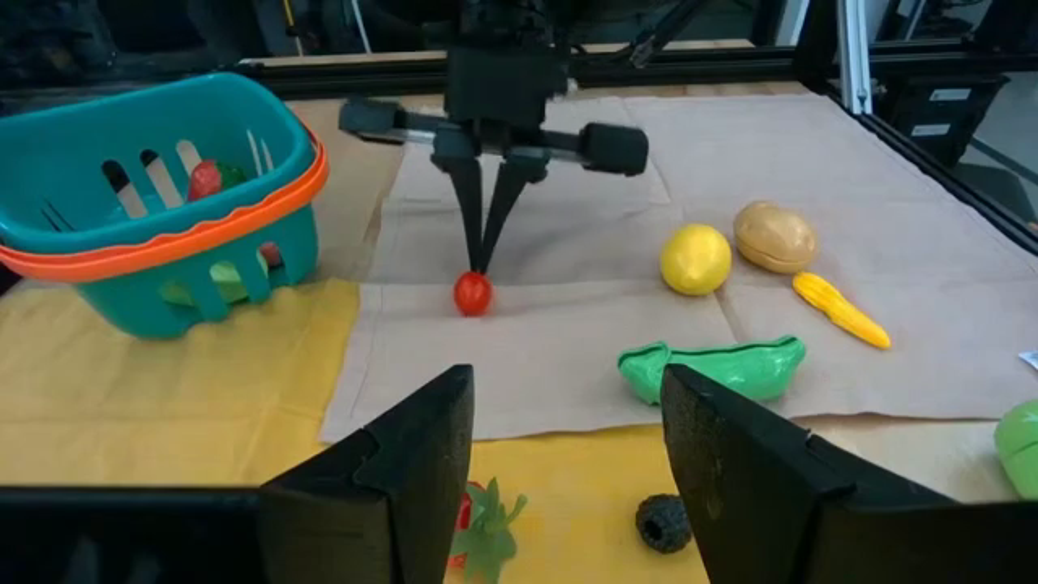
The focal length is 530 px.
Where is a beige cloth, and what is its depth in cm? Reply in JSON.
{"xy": [917, 258], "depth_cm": 36.2}
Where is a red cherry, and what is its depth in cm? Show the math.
Position in the image: (474, 289)
Edge pixels: (473, 273), (473, 315)
Apparent size = 315 − 273 = 42 px
Actual size ≈ 2.6 cm
Distance = focal length × actual size / apparent size = 530 × 2.6 / 42 = 32.8 cm
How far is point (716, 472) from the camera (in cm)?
8.0
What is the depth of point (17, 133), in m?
0.352
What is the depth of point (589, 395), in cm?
27.9
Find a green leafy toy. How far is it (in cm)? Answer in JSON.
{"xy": [484, 542], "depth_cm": 20.5}
